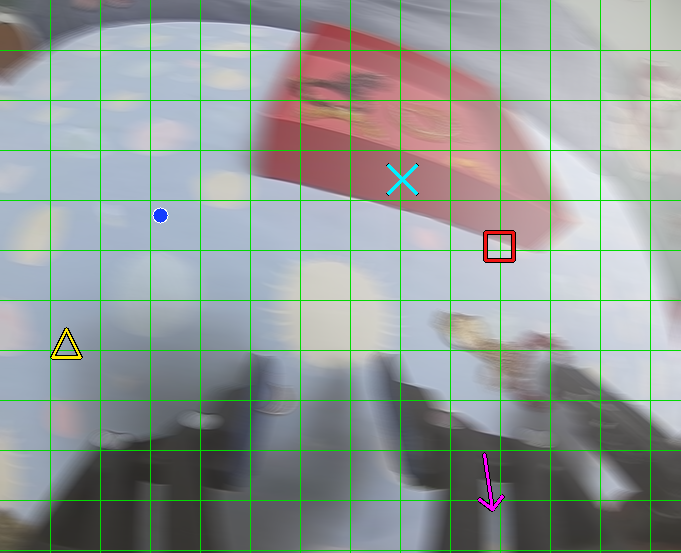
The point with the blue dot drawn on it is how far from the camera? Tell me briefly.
Depth: 15.9 cm.
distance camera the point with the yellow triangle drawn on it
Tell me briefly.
The camera is 10.9 cm from the point with the yellow triangle drawn on it.
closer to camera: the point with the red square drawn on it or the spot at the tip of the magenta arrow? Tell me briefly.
the spot at the tip of the magenta arrow
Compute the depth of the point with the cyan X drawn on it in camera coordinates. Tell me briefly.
Depth: 18.8 cm.
